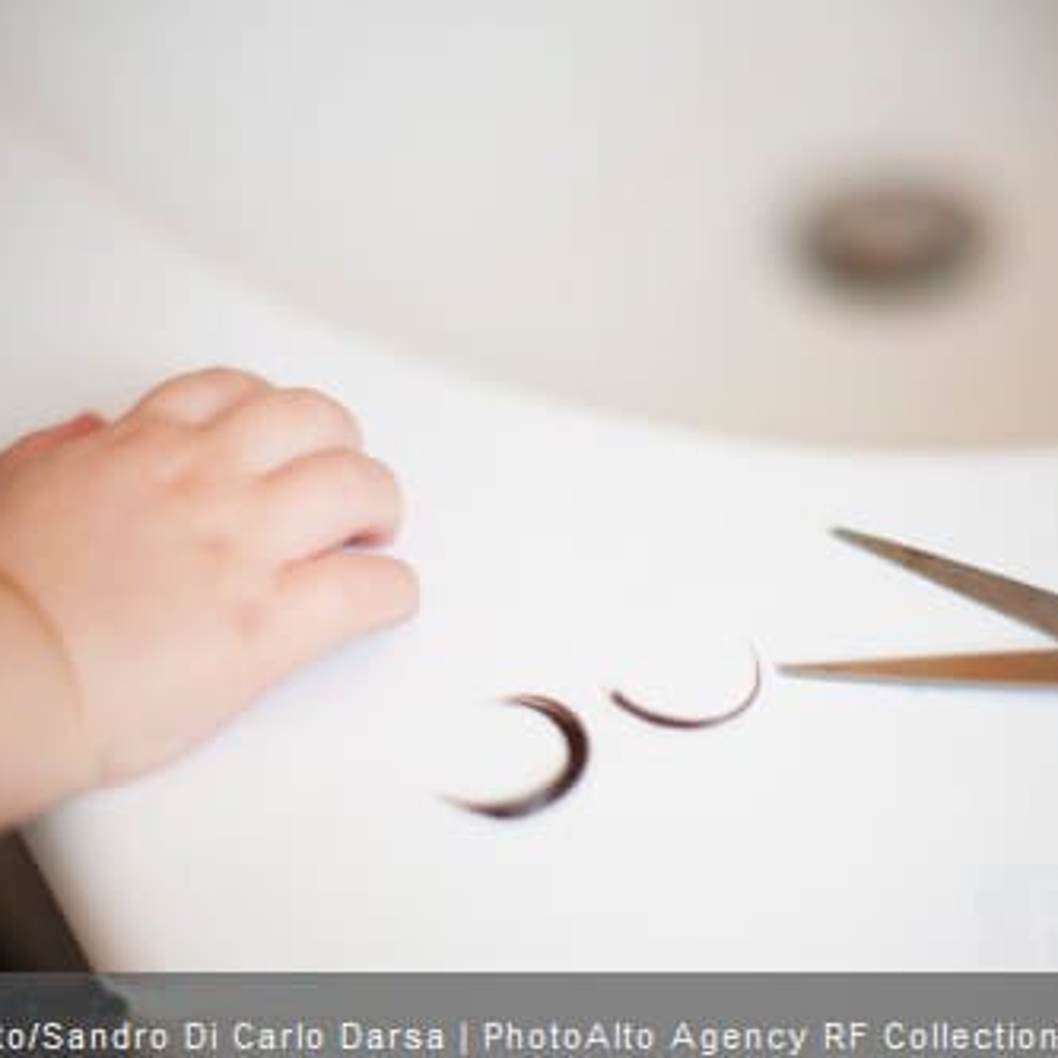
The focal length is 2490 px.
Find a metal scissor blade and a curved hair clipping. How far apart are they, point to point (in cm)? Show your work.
Metal scissor blade: pixel (1018, 671), depth ≈ 37.8 cm
Curved hair clipping: pixel (703, 719), depth ≈ 37.6 cm
Gap in the image plane ≈ 4.8 cm
Depth gap = 37.8 − 37.6 = 0.2 cm
Straight-line distance = √(gap in the image plane² + depth gap²) = √(4.8² + 0.2²) = 4.8 cm
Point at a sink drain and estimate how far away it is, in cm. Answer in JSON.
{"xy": [891, 239], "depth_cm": 59.1}
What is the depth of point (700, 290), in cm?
57.7
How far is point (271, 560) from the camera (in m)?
0.40
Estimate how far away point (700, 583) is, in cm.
39.5
